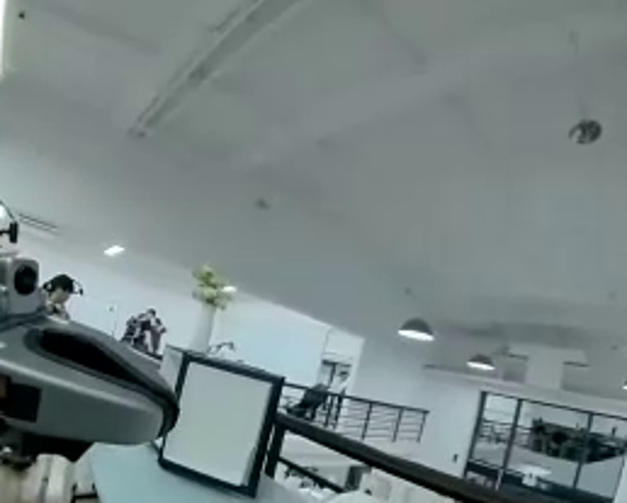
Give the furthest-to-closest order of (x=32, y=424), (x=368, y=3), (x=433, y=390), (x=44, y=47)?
1. (x=433, y=390)
2. (x=44, y=47)
3. (x=368, y=3)
4. (x=32, y=424)

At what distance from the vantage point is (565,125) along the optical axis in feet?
9.145

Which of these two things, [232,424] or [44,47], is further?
[44,47]

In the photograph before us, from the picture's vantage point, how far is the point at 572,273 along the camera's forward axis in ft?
15.472

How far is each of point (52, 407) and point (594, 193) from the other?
4399mm

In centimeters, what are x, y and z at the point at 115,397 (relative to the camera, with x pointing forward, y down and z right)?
(14.5, 6.5, -9.2)

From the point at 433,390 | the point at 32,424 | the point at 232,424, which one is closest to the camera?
the point at 32,424

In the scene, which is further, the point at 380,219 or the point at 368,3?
the point at 380,219

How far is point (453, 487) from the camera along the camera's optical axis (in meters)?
1.096

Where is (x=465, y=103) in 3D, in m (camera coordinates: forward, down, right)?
(2.958, -1.232, 1.230)

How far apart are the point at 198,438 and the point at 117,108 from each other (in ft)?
12.163

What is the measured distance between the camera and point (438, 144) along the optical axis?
3508mm

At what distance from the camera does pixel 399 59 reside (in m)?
2.732

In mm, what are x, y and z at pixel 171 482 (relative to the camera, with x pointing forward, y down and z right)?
(1068, 808, -502)

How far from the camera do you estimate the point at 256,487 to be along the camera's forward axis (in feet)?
3.661

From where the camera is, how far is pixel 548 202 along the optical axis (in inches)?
147.15

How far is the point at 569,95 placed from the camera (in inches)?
99.15

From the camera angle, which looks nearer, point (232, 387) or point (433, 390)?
point (232, 387)

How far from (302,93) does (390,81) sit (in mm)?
783

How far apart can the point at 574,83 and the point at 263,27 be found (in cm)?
218.8

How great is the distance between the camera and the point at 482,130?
3.169 meters

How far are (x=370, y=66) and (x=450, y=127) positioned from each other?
91.1 centimetres

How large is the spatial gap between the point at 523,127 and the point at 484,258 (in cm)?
250.9
